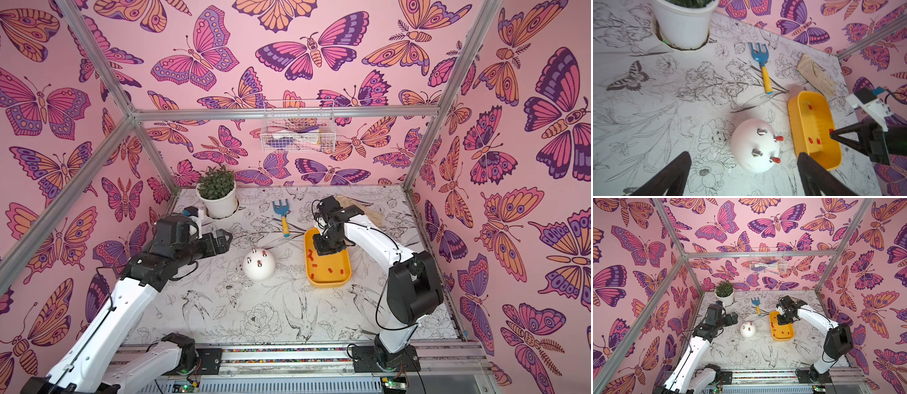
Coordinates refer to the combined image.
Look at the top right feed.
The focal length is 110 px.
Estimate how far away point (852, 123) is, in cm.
57.0
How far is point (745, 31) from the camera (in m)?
0.474
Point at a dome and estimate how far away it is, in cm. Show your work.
Position in the image: (746, 141)
Endpoints: (739, 165), (773, 128)
Size in the image = √((773 − 739)² + (165 − 128)²) = 50 px
True size ≈ 11.0 cm
Depth = focal length × true size ÷ size in the image = 110 × 11.0 ÷ 50 = 24.2 cm
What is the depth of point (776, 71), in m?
0.474
